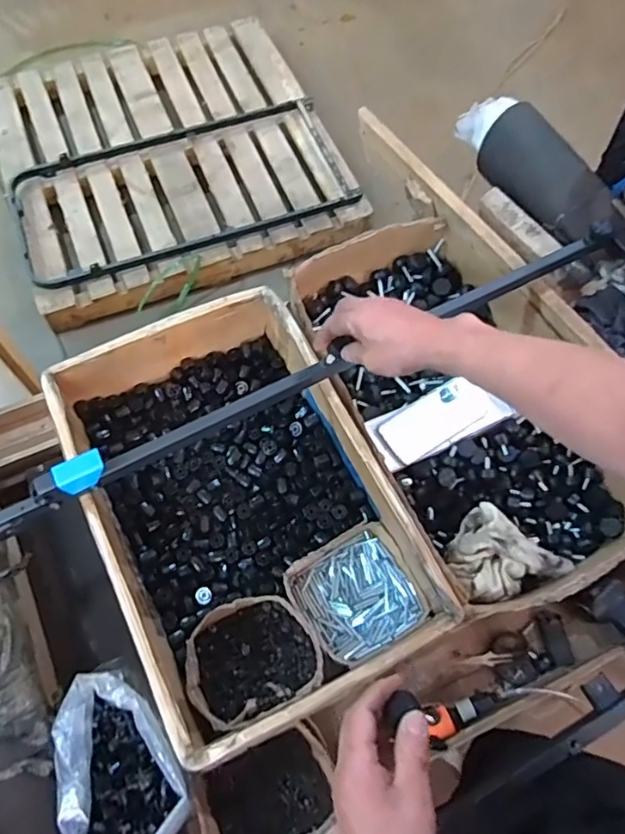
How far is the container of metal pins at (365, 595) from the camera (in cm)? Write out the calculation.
Edges: (329, 542), (391, 645)
True size: about 16.0 cm
Size in pixels = sqrt((391 - 329)^2 + (645 - 542)^2) = 120 px
Focal length: about 570 px
Distance from the camera = focal length * true size / size in pixels = 570 * 16.0 / 120 = 76.0 cm
